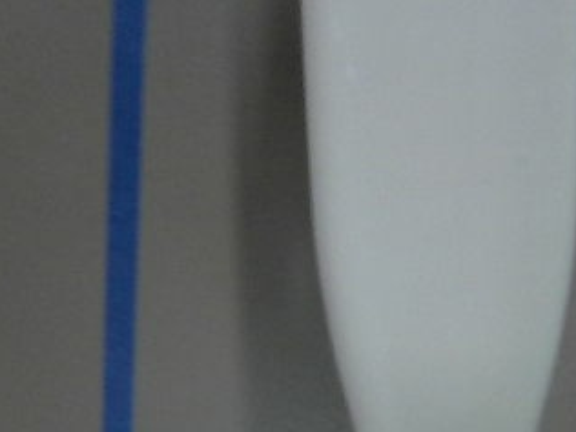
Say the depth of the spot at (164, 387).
0.284 m.

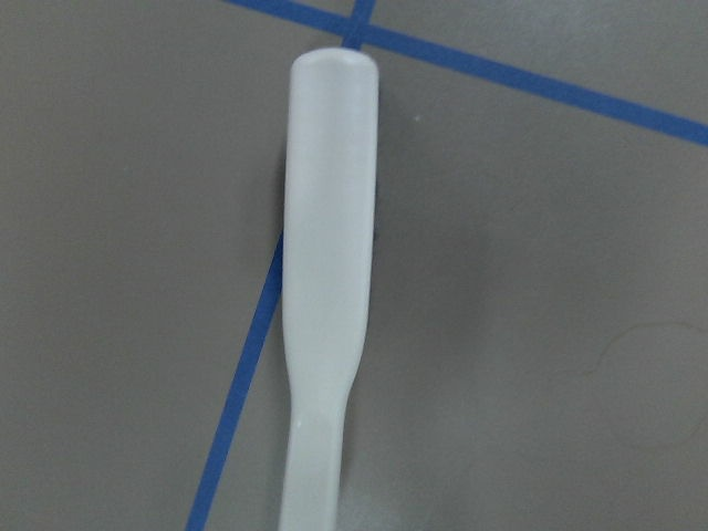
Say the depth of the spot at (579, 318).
0.264 m.

